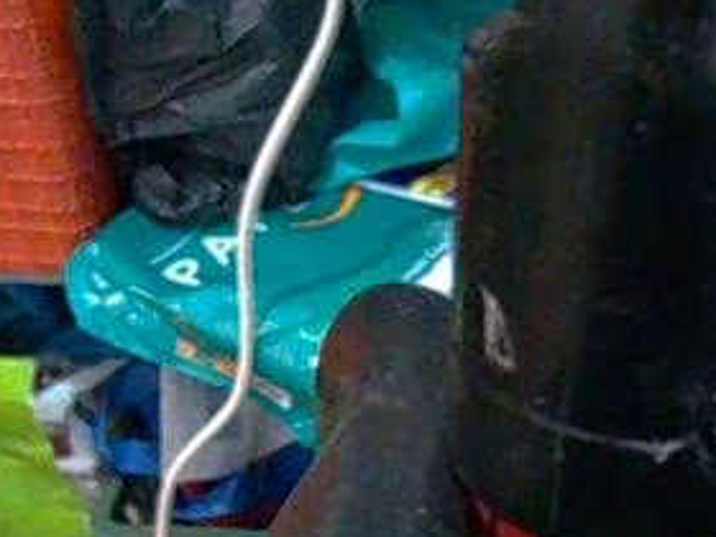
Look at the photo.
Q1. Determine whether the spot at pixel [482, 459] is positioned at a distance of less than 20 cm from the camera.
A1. Yes

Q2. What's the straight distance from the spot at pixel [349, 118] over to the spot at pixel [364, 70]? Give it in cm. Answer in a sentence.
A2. The segment joining the spot at pixel [349, 118] and the spot at pixel [364, 70] has a length of 3.1 cm.

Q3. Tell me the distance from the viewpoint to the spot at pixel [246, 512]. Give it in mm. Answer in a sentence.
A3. From the viewpoint of this photo, the spot at pixel [246, 512] is 704 mm away.

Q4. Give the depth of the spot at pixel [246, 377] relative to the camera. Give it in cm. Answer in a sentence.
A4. The estimated depth of the spot at pixel [246, 377] from the camera is 51.3 cm.

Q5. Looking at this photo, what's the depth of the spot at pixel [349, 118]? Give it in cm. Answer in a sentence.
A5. From the viewpoint of this photo, the spot at pixel [349, 118] is 57.8 cm away.

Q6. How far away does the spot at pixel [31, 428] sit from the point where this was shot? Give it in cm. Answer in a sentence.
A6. Relative to the camera, the spot at pixel [31, 428] sits at a depth of 70.6 cm.

